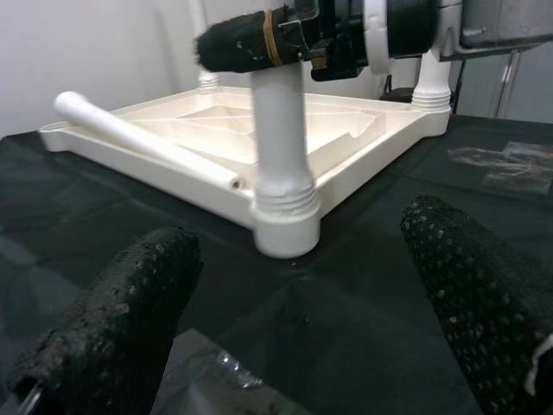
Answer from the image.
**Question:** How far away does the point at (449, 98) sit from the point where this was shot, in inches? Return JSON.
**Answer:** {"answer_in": 20.0}

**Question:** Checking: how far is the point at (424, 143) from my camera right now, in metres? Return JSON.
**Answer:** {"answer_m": 0.496}

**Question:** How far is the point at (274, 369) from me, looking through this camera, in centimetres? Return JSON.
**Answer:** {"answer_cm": 19.7}

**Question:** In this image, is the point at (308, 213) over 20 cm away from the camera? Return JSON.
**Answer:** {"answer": true}

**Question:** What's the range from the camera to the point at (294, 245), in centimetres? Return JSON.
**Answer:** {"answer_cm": 28.1}

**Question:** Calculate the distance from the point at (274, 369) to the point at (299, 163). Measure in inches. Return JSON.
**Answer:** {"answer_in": 5.6}

